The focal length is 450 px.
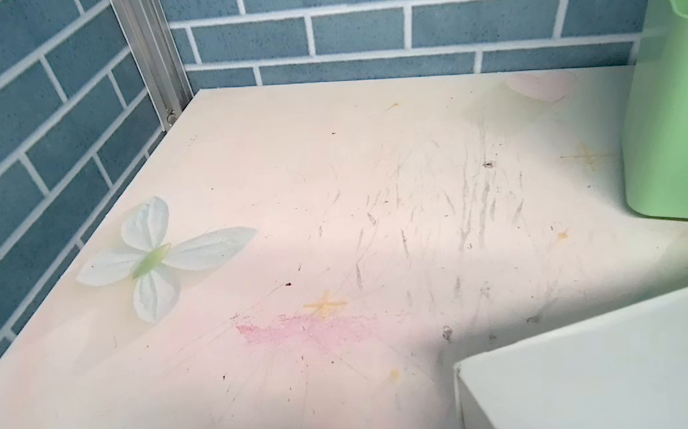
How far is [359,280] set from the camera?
0.839 ft

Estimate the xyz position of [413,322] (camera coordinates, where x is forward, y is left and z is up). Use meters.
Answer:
(0.230, -0.035, -0.054)

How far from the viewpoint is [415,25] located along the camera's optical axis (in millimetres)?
430

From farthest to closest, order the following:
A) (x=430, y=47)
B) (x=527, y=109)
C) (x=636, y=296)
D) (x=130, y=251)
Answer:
(x=430, y=47), (x=527, y=109), (x=130, y=251), (x=636, y=296)

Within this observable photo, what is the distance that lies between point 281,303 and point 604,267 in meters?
0.172

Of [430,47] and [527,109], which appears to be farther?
[430,47]

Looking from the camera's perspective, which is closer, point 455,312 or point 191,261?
point 455,312

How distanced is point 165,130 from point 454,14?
12.62 inches

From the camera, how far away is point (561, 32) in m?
0.422

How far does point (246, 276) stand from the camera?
0.884 feet

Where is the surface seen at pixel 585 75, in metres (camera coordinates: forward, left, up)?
(0.390, -0.195, 0.103)

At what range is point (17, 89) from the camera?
34.1cm

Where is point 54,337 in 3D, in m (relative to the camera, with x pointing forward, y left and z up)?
(0.251, 0.175, -0.069)

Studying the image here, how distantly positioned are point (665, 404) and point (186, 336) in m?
0.215

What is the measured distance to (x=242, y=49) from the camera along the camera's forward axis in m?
0.471

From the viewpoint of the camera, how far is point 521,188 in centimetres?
29.4

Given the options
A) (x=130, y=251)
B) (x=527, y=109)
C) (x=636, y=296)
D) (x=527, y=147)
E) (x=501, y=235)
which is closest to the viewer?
(x=636, y=296)

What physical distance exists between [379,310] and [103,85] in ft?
1.182

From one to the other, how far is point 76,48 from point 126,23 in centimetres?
6.5

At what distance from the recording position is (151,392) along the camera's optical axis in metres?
0.218

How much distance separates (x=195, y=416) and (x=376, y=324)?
0.100 metres

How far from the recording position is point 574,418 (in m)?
0.145

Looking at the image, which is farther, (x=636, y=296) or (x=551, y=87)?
(x=551, y=87)
